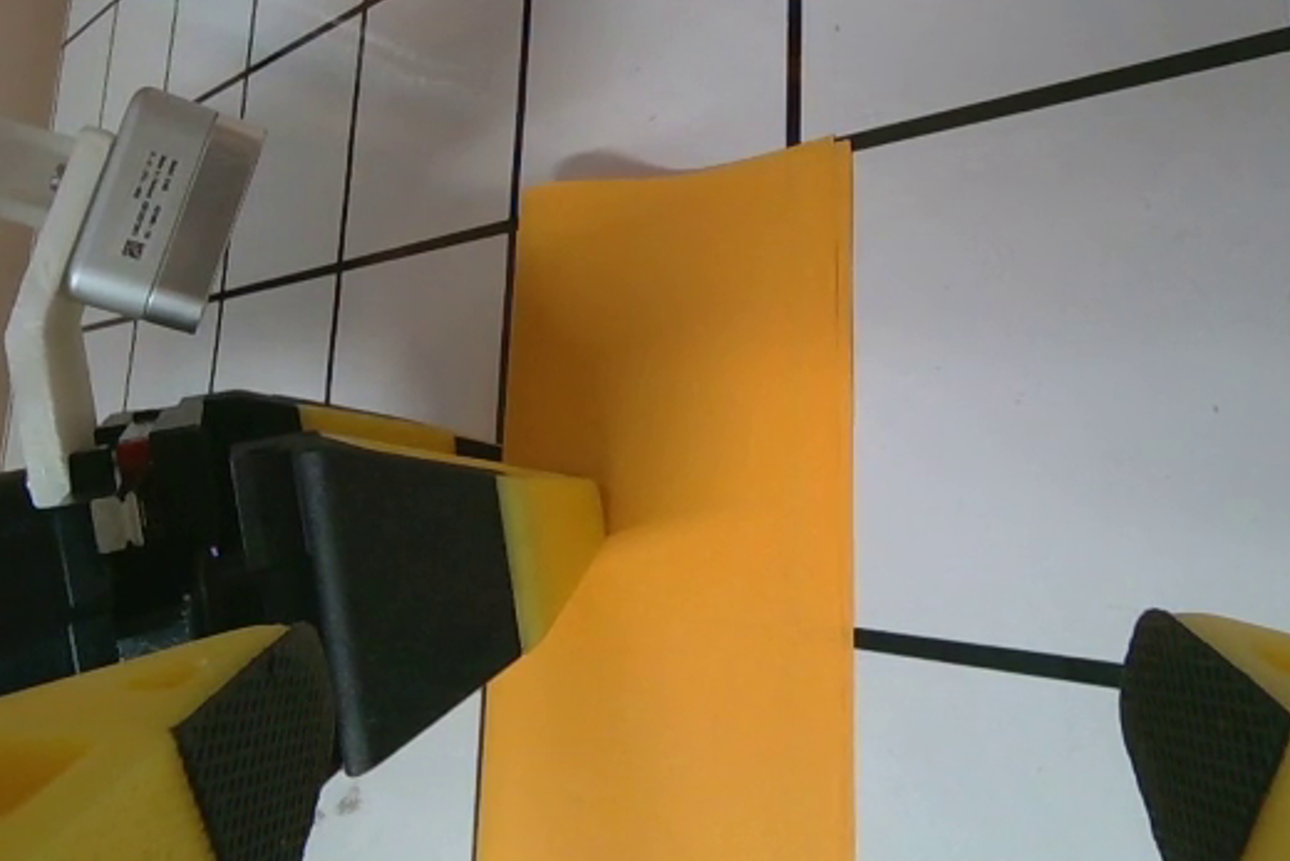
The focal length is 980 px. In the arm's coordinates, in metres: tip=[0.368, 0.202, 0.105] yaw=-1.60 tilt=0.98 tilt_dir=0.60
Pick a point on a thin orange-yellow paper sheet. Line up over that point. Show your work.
Thin orange-yellow paper sheet: at (668, 745)
Going straight down, the gripper lands at: (1100, 628)
Error right in the picture ≈ -0.098 m
Error up in the picture ≈ -0.026 m
Picture right, in the arm's axes = (cos(yaw), sin(yaw)) = (cos(-1.60), sin(-1.60)) = (-0.029, -1.000)
Picture up, in the arm's axes = (-sin(yaw), cos(yaw)) = (1.000, -0.029)
Move = error right × picture right + error up × picture up = -0.098 × (-0.029, -1.000) + (-0.026) × (1.000, -0.029) = (-0.023, 0.099) m
New position = tip + move = (0.368, 0.202) + (-0.023, 0.099) = (0.345, 0.301) m
Distance to move = √((-0.023)² + 0.099²) = 0.102 m
Lined up before the move (within 0.02 m)? 0.102 ≥ 0.02, so no
